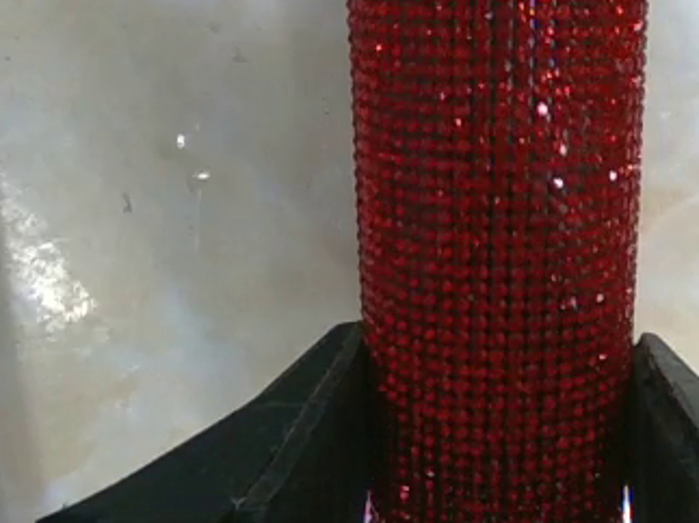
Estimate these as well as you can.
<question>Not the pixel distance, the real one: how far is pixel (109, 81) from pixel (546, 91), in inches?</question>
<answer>about 3.0 in</answer>
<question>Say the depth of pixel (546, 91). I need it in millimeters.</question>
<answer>about 106 mm</answer>
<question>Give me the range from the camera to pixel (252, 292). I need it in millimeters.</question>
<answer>about 165 mm</answer>
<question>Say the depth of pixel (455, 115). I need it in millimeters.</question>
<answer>about 108 mm</answer>
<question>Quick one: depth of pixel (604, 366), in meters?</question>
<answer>about 0.120 m</answer>
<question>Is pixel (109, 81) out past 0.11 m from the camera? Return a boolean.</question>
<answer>true</answer>
